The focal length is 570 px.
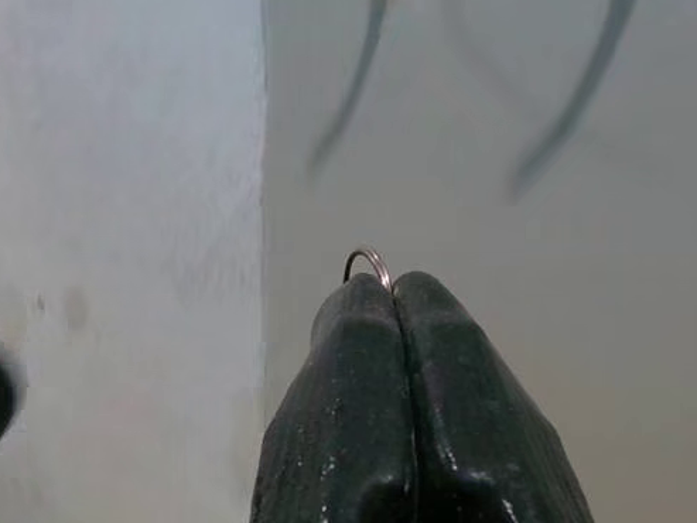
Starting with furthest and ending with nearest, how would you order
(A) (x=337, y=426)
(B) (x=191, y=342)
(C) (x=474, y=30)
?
(B) (x=191, y=342) > (C) (x=474, y=30) > (A) (x=337, y=426)

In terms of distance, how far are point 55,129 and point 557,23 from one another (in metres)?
0.228

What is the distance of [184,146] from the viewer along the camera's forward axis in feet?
0.671

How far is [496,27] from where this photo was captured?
12.5cm

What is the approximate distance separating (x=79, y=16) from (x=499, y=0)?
182 mm

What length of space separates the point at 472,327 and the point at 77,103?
0.227m

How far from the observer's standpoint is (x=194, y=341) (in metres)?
0.225

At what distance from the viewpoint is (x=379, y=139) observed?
0.151m

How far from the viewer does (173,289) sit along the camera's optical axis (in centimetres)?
22.8

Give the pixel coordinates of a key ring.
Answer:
[368,263]

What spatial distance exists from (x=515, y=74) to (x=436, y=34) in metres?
0.022

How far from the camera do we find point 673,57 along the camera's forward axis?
10.5 centimetres

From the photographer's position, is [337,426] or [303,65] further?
[303,65]

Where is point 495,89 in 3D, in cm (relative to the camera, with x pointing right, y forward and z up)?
(3.3, 12.8, 3.8)

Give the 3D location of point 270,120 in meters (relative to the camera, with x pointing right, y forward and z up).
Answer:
(-0.024, 0.176, 0.043)

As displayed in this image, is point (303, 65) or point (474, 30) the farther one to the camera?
point (303, 65)

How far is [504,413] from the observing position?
0.062 meters

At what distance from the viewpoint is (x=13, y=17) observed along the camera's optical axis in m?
0.267
